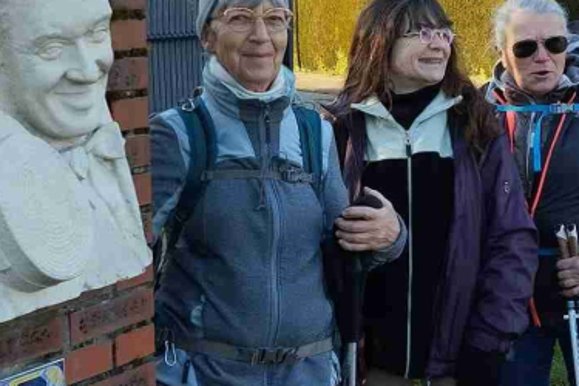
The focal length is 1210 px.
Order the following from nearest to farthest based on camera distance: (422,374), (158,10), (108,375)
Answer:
(108,375) < (422,374) < (158,10)

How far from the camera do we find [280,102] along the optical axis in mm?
2831

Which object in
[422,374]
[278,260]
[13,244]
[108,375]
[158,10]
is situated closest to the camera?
[13,244]

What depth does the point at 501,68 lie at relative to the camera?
3820mm

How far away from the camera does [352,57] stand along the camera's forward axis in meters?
3.55

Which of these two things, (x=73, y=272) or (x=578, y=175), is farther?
(x=578, y=175)

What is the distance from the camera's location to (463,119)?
3.44m

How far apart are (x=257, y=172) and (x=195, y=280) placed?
0.94ft

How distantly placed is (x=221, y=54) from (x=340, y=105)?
0.77 m

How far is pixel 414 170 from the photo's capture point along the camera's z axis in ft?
11.2

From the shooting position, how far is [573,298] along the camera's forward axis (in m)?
3.62

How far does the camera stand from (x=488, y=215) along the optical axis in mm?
3432

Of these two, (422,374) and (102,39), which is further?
(422,374)

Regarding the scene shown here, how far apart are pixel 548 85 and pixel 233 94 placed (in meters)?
1.28

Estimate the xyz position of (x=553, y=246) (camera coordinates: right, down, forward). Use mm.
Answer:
(816, 165, 3706)

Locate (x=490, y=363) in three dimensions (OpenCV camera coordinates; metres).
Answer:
(0.56, 0.47, 3.35)

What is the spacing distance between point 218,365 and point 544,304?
1340 mm

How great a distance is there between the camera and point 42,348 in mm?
2141

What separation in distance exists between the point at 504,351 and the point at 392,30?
0.96 m

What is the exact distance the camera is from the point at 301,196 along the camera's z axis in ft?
9.29

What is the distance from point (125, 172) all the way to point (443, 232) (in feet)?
4.52

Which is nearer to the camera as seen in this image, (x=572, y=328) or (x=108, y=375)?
(x=108, y=375)

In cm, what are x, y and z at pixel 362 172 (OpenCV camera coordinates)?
(21, -6, 342)
